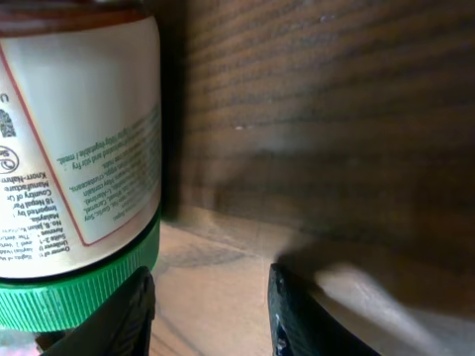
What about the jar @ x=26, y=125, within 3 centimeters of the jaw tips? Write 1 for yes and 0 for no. 0
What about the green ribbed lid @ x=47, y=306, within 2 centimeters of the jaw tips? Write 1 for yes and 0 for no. 0
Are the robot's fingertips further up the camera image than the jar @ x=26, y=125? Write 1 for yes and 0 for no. 0
